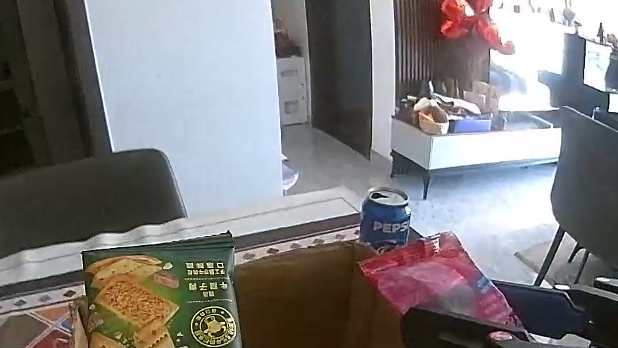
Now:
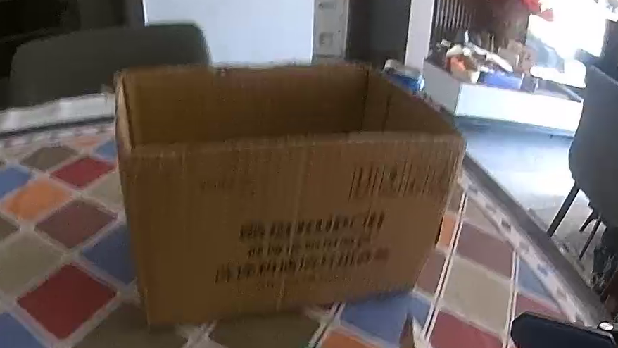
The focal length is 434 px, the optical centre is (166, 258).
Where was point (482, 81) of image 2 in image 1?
[452, 130]
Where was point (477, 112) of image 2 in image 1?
[450, 162]
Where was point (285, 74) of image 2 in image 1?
[260, 276]
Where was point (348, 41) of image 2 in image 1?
[313, 107]
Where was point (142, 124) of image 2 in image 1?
hidden
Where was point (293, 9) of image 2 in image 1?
[258, 95]
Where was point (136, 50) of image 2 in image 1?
[101, 183]
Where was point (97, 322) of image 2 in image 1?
out of view
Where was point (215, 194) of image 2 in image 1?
out of view
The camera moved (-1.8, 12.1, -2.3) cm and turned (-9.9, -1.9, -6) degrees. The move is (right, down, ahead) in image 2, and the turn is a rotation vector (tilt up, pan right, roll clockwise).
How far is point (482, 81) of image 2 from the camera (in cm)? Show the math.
Same point in image 1: (452, 130)
Lens distortion: too large to triangulate
Depth ≈ 174.5 cm
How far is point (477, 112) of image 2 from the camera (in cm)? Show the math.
Same point in image 1: (450, 162)
Lens distortion: too large to triangulate
Depth ≈ 187.4 cm
